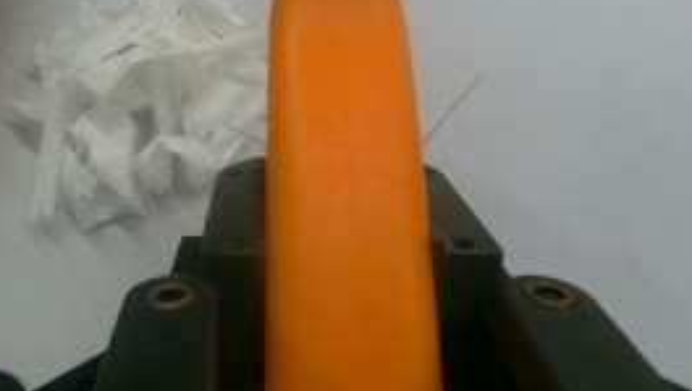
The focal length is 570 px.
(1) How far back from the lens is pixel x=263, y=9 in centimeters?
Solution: 29 centimeters.
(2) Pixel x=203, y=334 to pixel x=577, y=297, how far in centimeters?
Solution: 5 centimeters.
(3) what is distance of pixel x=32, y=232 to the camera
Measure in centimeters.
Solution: 21 centimeters.
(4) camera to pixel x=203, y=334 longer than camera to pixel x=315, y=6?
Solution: No.
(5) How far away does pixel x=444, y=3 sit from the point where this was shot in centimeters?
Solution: 29 centimeters.
